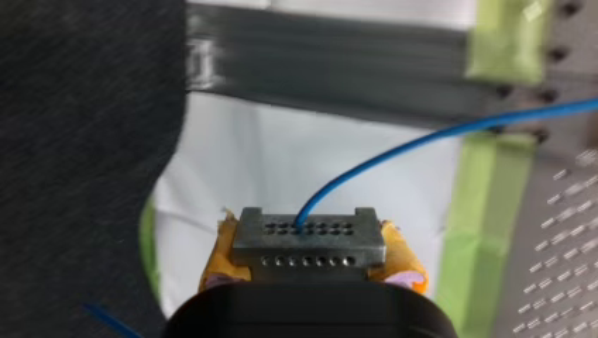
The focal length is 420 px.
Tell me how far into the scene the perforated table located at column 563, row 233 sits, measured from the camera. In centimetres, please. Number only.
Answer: 32.3
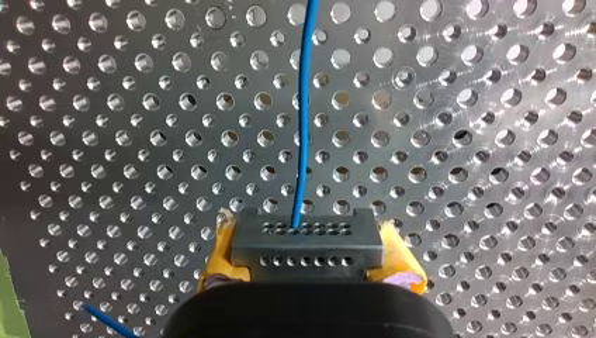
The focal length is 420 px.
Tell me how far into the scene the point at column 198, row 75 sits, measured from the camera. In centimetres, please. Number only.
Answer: 21.6
